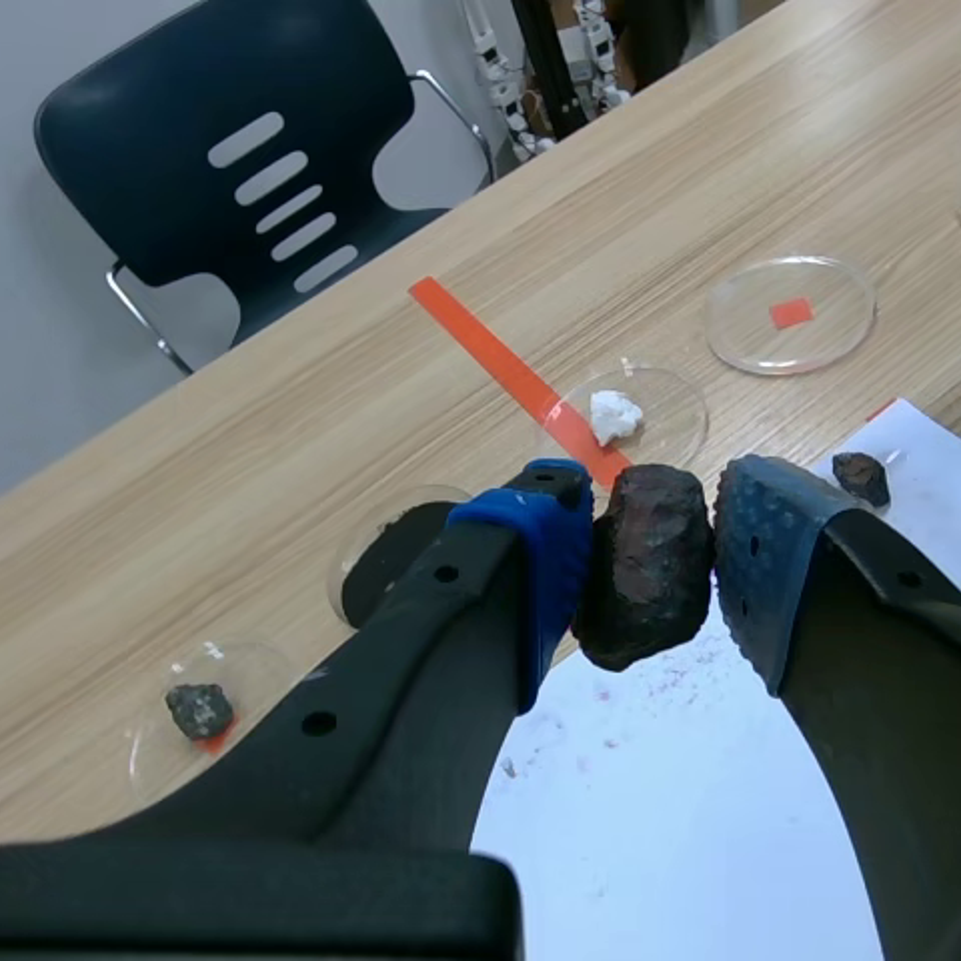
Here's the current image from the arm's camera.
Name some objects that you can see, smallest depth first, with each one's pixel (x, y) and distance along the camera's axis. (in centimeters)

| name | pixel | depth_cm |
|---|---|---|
| gray rock | [201, 711] | 36.0 |
| clear petri dish | [253, 673] | 38.8 |
| white chunk | [613, 415] | 40.8 |
| clear petri dish | [673, 429] | 41.0 |
| clear petri dish | [389, 509] | 42.9 |
| orange paper strip | [563, 423] | 43.3 |
| clear petri dish | [789, 315] | 43.6 |
| orange paper square | [791, 313] | 43.7 |
| black chair | [239, 143] | 101.9 |

